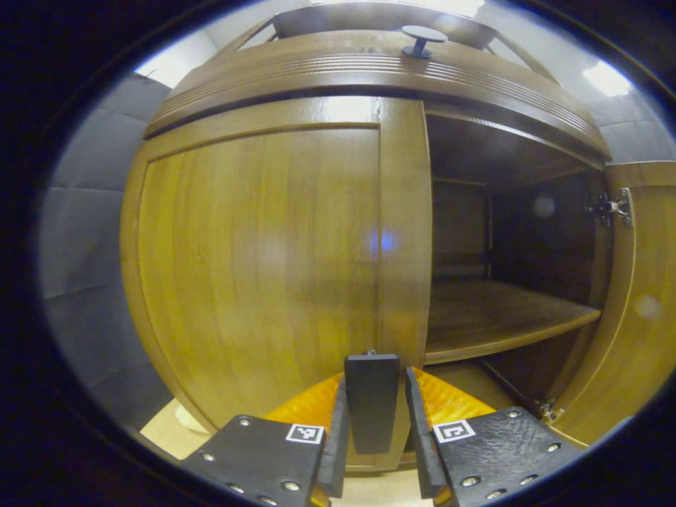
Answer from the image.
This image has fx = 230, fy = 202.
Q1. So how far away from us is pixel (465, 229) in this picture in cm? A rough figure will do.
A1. 54 centimetres

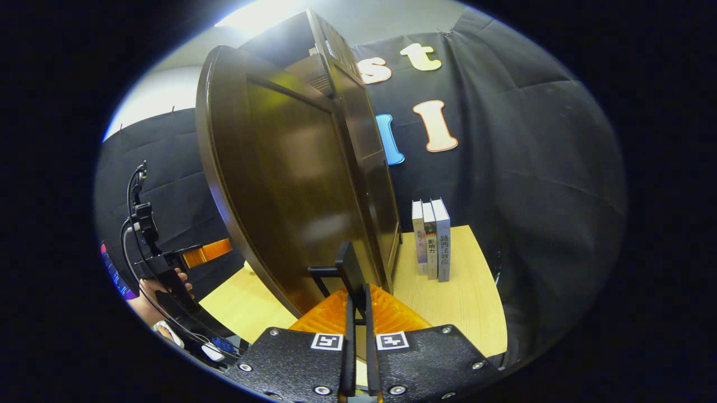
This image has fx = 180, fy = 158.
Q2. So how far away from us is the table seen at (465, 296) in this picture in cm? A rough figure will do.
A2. 35 centimetres

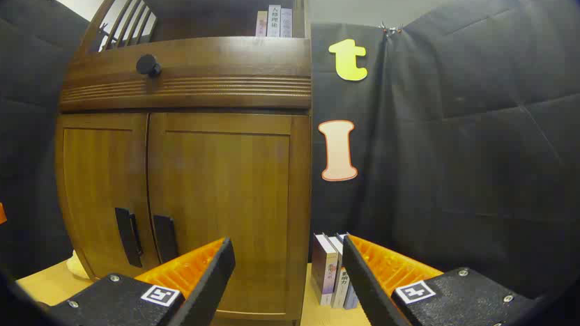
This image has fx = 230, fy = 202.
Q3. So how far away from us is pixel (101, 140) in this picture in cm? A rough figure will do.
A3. 36 centimetres

